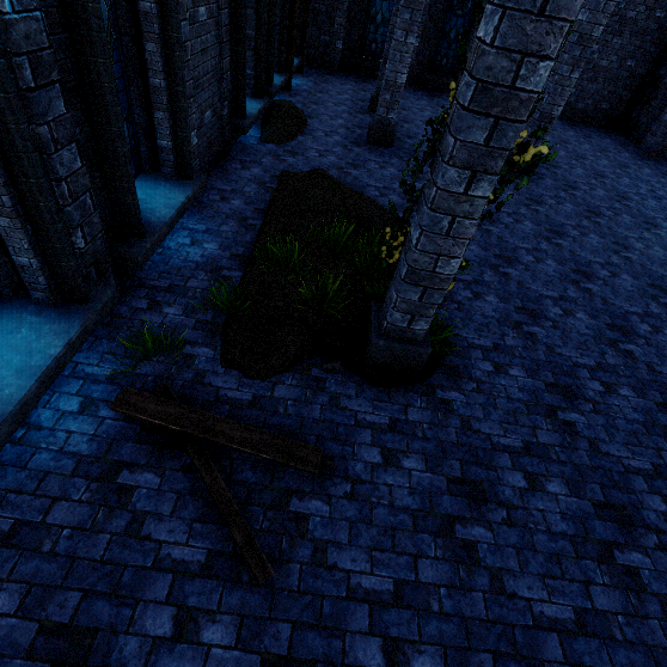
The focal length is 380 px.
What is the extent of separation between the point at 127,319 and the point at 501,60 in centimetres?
447

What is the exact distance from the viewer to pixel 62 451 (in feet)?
11.2

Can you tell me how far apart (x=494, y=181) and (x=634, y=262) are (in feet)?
22.4

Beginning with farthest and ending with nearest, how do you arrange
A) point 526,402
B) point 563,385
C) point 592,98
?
1. point 592,98
2. point 563,385
3. point 526,402

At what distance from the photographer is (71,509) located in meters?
3.13

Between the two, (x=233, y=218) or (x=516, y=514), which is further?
(x=233, y=218)

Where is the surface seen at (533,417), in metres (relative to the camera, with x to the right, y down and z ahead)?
(2.35, 0.98, 4.59)

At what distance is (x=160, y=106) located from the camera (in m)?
5.04

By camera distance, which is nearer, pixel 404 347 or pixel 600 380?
pixel 404 347

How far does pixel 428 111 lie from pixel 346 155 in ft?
21.1

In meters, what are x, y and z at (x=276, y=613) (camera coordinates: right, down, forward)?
(-0.42, 2.04, 2.91)

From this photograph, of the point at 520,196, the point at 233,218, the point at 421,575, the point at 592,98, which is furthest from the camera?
the point at 592,98

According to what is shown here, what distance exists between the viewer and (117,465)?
3.42 meters

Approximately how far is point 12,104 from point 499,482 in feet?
16.8

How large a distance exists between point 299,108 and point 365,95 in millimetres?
3801

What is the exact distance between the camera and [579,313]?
6.23m

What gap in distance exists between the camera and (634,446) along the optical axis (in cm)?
455

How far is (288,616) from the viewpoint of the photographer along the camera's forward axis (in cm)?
291

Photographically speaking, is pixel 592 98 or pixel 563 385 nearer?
pixel 563 385

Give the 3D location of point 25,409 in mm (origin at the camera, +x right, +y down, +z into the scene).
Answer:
(-2499, 607, 3108)

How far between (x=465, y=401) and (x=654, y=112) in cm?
1728

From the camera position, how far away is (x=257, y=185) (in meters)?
7.46

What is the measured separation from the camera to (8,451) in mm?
3338
